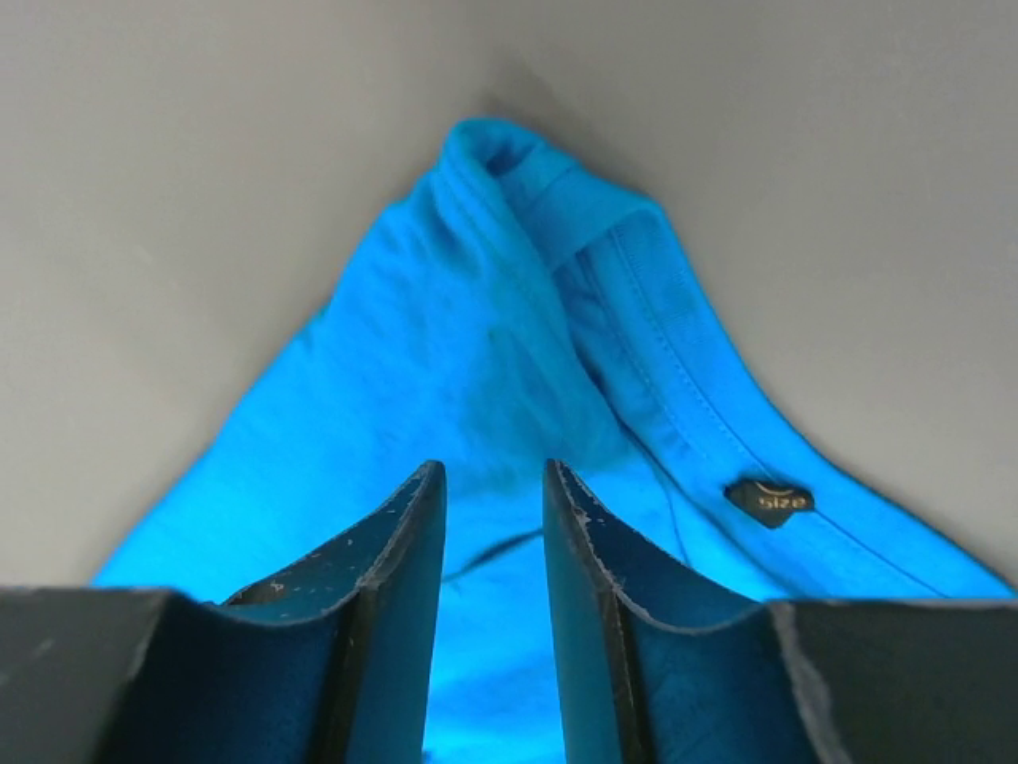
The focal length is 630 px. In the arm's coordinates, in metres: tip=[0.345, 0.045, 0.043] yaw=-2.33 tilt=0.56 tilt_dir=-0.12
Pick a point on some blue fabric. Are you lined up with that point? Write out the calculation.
Blue fabric: pixel (517, 319)
Spot straight below the gripper: (521, 432)
Offset right in the picture ≈ 0.000 m
Offset up in the picture ≈ 0.033 m
Picture right, in the arm's axes = (cos(yaw), sin(yaw)) = (cos(-2.33), sin(-2.33)) = (-0.688, -0.725)
Picture up, in the arm's axes = (-sin(yaw), cos(yaw)) = (0.725, -0.688)
Move = offset right * picture right + offset up * picture up = 0.000 * (-0.688, -0.725) + 0.033 * (0.725, -0.688) = (0.024, -0.023) m
New position = tip + move = (0.345, 0.045) + (0.024, -0.023) = (0.369, 0.022) m
Distance to move = sqrt(0.024^2 + (-0.023)^2) = 0.033 m
Lined up (within 0.02 m)? 0.033 >= 0.02, so no
